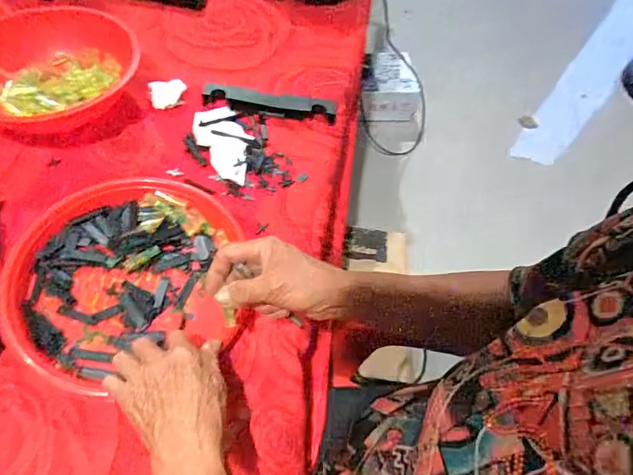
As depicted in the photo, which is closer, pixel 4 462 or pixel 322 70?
pixel 4 462

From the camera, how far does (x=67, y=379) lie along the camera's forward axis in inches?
14.70

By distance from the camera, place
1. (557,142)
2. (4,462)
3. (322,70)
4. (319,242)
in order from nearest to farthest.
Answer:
(4,462)
(319,242)
(322,70)
(557,142)

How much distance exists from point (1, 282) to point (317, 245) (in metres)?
0.356

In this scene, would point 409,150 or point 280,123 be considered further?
point 409,150

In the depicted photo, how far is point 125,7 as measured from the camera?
77.5 centimetres

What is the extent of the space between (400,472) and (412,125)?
1297 millimetres

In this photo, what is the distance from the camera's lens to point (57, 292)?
43.1cm

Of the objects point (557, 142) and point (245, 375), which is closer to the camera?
point (245, 375)

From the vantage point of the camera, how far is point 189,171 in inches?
22.22

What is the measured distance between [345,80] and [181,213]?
1.232ft

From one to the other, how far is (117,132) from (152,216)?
0.160 meters

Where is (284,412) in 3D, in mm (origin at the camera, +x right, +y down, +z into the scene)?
(-33, 166, 423)

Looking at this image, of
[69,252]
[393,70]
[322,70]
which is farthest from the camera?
[393,70]

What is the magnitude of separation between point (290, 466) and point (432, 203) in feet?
4.692

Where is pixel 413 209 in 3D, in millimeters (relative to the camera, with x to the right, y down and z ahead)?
(346, -107, 1685)

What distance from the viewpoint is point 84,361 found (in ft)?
1.327

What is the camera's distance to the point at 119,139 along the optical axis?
0.568 metres

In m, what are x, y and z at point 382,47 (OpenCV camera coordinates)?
(0.200, -0.597, 1.403)

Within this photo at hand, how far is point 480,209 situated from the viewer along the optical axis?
181.4 centimetres

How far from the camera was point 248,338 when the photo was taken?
0.445 metres

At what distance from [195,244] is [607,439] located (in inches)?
15.67

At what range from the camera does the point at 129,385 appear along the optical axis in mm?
339
